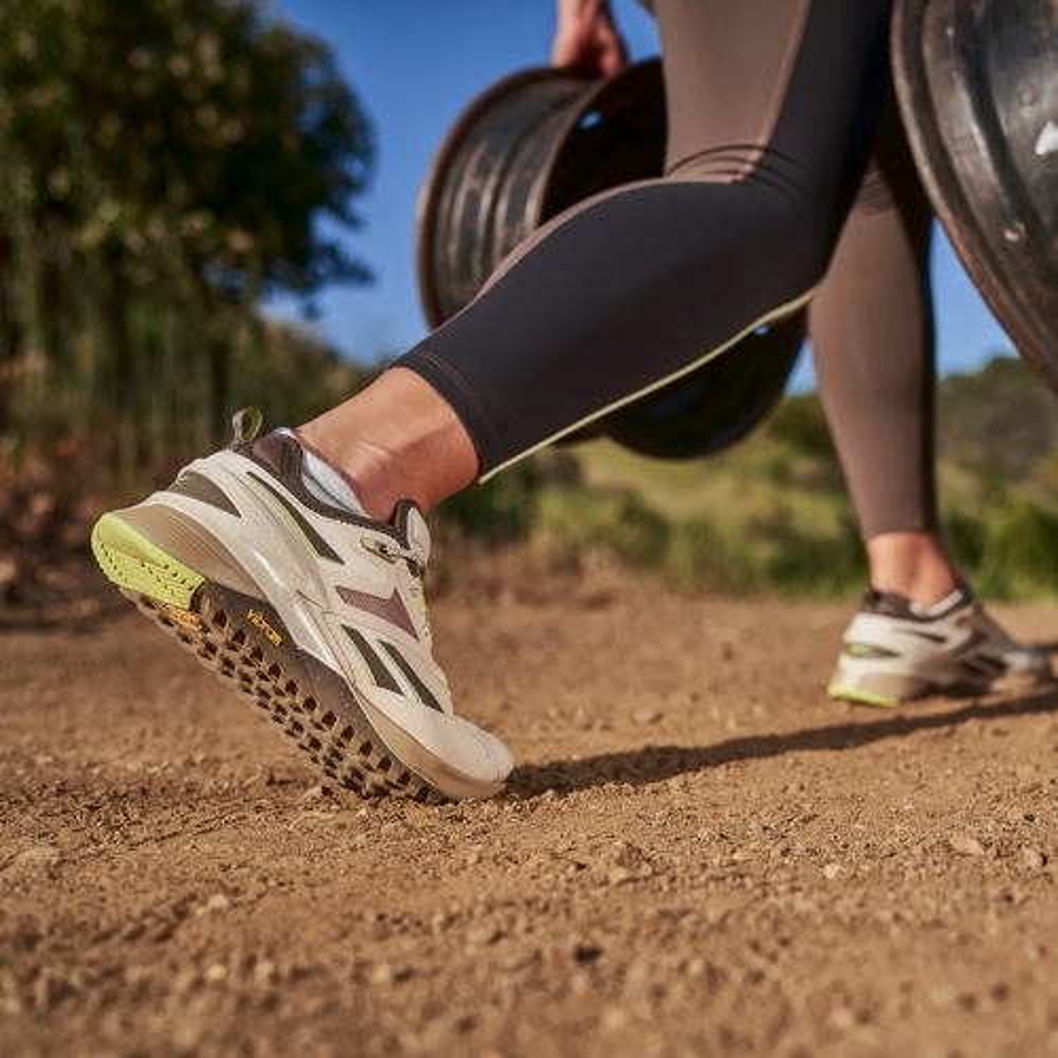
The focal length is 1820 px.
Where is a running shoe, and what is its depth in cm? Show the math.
Location: (303, 616)
Endpoints: (172, 485), (494, 794)
Apparent span = √((494 - 172)² + (794 - 485)²) = 446 px
Actual span ≈ 24.0 cm
Distance from the camera = focal length × actual span / apparent span = 1820 × 24.0 / 446 = 97.9 cm
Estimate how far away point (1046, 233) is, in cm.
107.7
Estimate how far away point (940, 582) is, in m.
1.42
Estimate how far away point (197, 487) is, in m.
0.98
